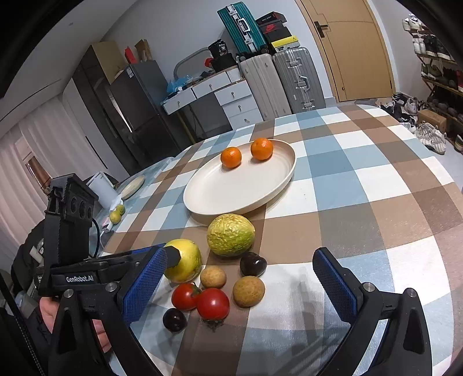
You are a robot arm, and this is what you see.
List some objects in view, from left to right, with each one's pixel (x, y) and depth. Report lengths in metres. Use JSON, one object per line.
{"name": "white oval plate", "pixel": [134, 185], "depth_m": 0.868}
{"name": "black refrigerator", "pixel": [138, 91], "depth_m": 1.536}
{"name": "dark purple grape", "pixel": [174, 320], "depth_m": 0.135}
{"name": "red tomato", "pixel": [184, 297], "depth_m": 0.147}
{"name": "red tomato", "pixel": [213, 304], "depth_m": 0.131}
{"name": "white oval plate", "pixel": [215, 189], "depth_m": 0.312}
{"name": "white drawer desk", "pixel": [232, 92], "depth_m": 1.493}
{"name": "dark purple grape", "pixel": [251, 263], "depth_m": 0.155}
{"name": "silver suitcase", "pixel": [260, 73], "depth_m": 1.306}
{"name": "silver suitcase", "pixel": [295, 67], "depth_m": 1.184}

